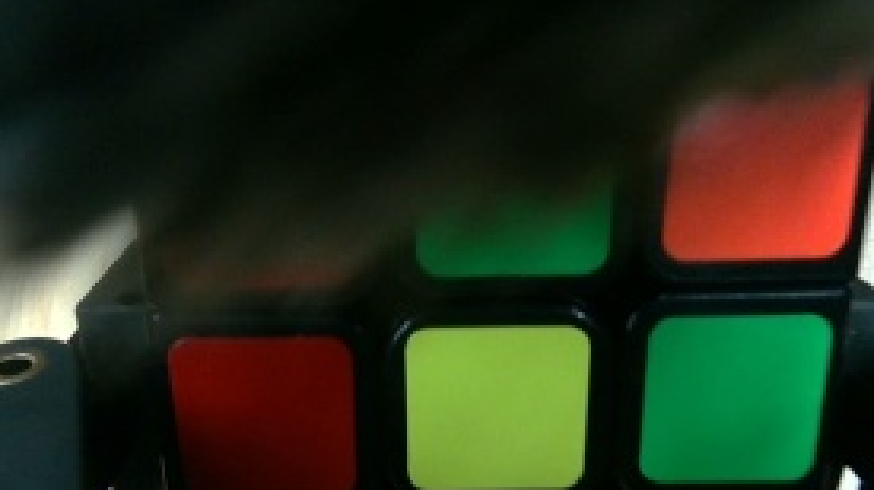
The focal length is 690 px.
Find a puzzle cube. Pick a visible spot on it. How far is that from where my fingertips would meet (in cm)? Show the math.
Where the fingertips would meet: pixel (468, 260), depth ≈ 11.2 cm
Puzzle cube: pixel (497, 405), depth ≈ 6.9 cm
Ahead = object depth - fingertip depth = 6.9 - 11.2 = -4.3 cm
Right of the fingertips ≈ -0.1 cm
Down from the fingertips ≈ 1.4 cm
Distance = √(ahead² + right² + down²) = √((-4.3)² + (-0.1)² + 1.4²) = 4.5 cm
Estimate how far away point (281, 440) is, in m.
0.071
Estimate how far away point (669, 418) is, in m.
0.069
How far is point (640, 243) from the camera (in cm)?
6.7
